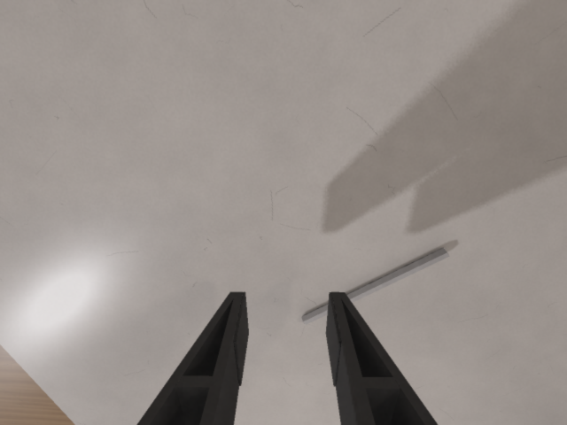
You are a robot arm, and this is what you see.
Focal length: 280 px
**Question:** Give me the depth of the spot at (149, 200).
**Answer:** 10.3 cm

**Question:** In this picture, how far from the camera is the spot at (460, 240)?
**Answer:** 10.8 cm

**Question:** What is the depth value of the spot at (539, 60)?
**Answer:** 8.2 cm

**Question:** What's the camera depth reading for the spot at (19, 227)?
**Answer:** 10.9 cm

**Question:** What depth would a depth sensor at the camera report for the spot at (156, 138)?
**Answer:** 9.4 cm

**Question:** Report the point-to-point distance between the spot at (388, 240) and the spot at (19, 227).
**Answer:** 14.2 cm

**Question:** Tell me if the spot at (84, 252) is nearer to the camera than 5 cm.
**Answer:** no

